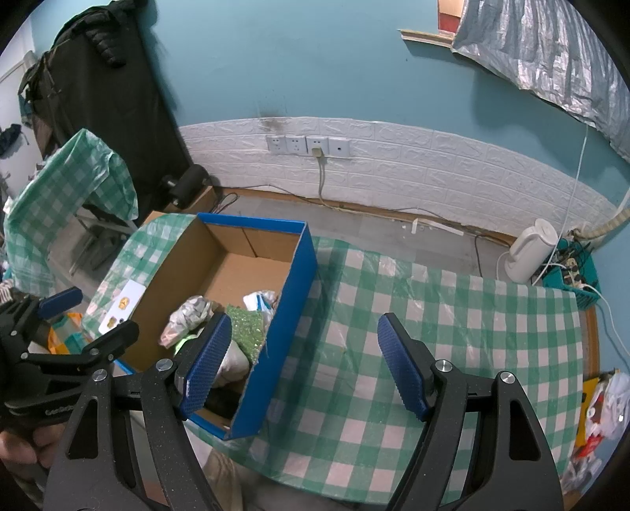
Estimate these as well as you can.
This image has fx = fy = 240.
Of the surface at (343, 185) and the surface at (295, 132), the one farther from the camera is the surface at (343, 185).
The picture puts the surface at (226, 174) at a depth of one hundred thirteen centimetres.
Measured from the camera, the surface at (256, 90) is seventy-two centimetres away.
The distance of the surface at (343, 185) from the surface at (336, 100) is about thirty-six centimetres.
In this image, the depth of the surface at (268, 131) is roughly eighty-five centimetres.
The surface at (336, 100) is at a depth of sixty-seven centimetres.
From the lens, the surface at (374, 433) is about twenty-six centimetres away.
